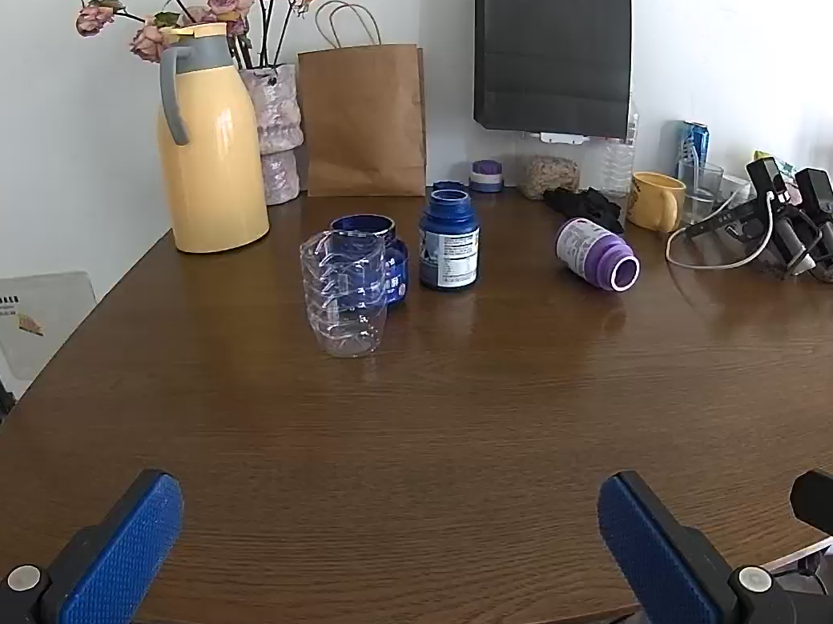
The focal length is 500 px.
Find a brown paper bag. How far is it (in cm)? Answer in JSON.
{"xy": [364, 122], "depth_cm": 77.0}
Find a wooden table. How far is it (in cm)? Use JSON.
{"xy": [472, 430], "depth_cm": 34.2}
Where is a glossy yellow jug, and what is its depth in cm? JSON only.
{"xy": [210, 142], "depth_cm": 55.9}
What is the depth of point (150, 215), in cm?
91.0
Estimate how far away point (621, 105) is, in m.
0.688
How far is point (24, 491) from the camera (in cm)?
27.8
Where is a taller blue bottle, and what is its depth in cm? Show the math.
Position in the image: (450, 242)
Edges: (420, 236), (479, 236)
Size in pixels = 479 - 420 = 59 px
Physical size: about 6.0 cm
Distance from the camera = focal length * physical size / size in pixels = 500 * 6.0 / 59 = 50.8 cm
